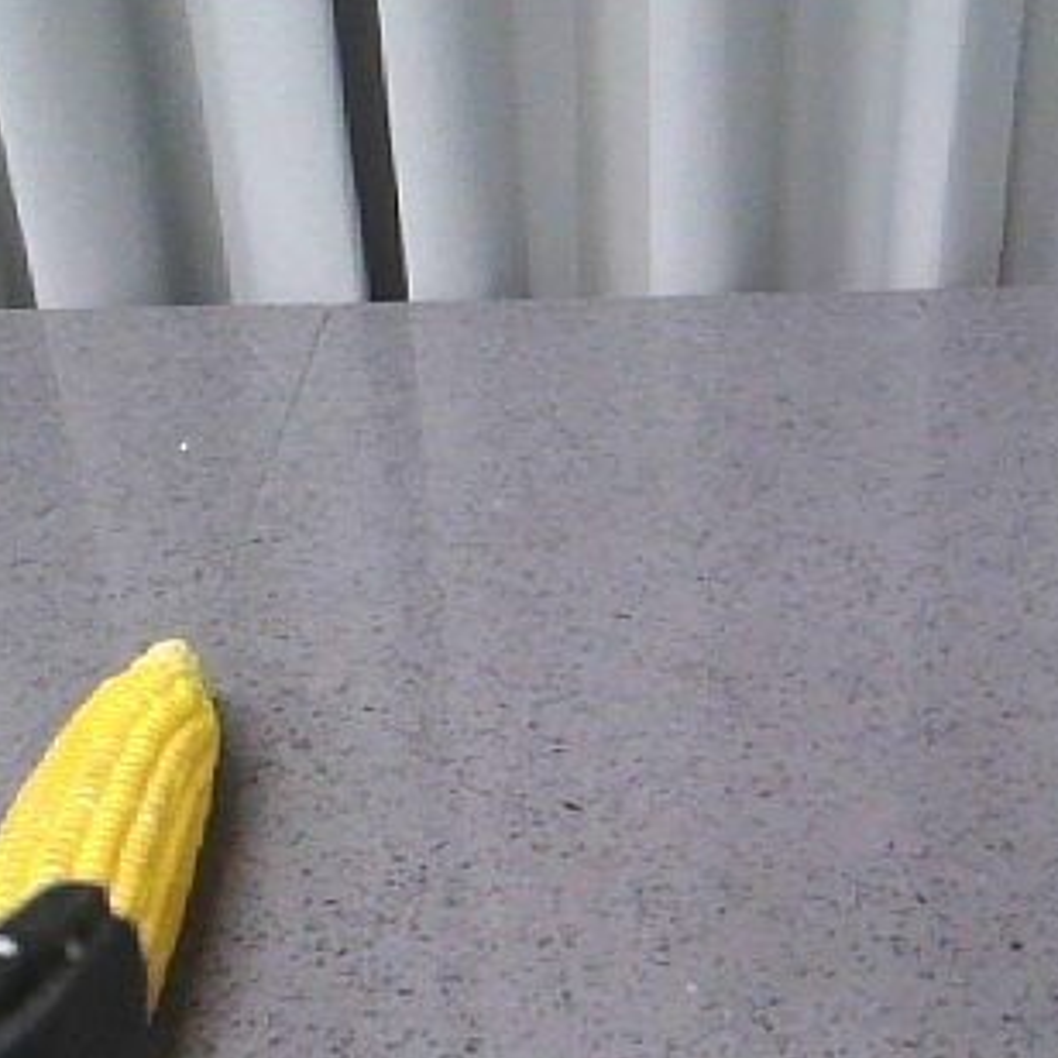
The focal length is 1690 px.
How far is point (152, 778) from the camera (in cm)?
42.8
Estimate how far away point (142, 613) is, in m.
0.565
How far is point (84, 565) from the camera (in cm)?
59.1
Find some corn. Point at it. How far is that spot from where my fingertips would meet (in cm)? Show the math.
Where the fingertips would meet: at (676, 991), depth ≈ 11.7 cm
Corn: at (111, 815), depth ≈ 40.6 cm
Forward = object depth - fingertip depth = 40.6 - 11.7 = 28.9 cm
Right of the fingertips ≈ -12.8 cm
Down from the fingertips ≈ 3.7 cm
Total distance = √(forward² + right² + down²) = √(28.9² + (-12.8)² + 3.7²) = 31.8 cm
